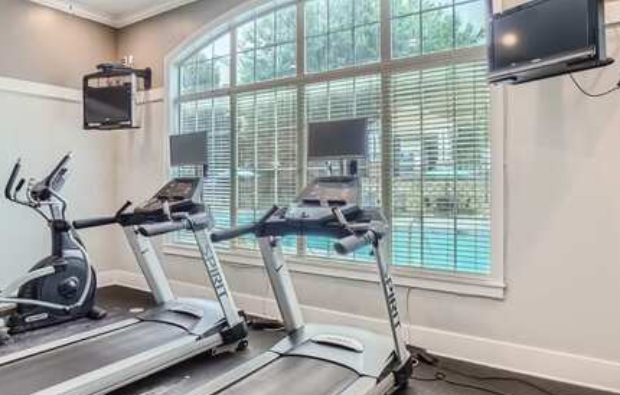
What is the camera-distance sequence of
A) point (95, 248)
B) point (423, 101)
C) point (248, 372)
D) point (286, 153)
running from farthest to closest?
point (95, 248)
point (286, 153)
point (423, 101)
point (248, 372)

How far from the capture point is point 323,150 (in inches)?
132

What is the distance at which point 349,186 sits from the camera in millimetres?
3171

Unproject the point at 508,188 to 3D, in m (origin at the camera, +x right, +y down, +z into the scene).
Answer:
(1.43, -0.06, 3.48)

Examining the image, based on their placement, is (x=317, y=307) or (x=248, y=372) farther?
(x=317, y=307)

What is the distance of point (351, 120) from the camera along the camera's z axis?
3.27 m

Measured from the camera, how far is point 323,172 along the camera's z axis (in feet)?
14.4

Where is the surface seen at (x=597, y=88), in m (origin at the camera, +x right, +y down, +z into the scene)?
(1.86, -0.70, 3.20)

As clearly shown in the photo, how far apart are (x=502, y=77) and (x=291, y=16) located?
2.43 m

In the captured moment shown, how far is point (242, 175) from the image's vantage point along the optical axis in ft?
16.4

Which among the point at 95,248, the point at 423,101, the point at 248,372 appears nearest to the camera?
the point at 248,372

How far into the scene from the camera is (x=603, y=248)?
3135 mm

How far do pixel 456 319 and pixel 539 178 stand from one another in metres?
1.21

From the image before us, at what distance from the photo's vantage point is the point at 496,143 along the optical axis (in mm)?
3516

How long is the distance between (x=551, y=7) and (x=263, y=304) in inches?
133

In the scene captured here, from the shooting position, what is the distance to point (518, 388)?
3.08 meters

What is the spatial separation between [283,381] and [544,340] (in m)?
1.95

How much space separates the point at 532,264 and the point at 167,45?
468cm

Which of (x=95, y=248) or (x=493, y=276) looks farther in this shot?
(x=95, y=248)

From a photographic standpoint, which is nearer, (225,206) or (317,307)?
(317,307)

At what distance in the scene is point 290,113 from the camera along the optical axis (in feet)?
15.3

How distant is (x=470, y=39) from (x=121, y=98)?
3805mm

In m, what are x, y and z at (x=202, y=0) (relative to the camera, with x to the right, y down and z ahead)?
(-1.24, -2.23, 5.40)
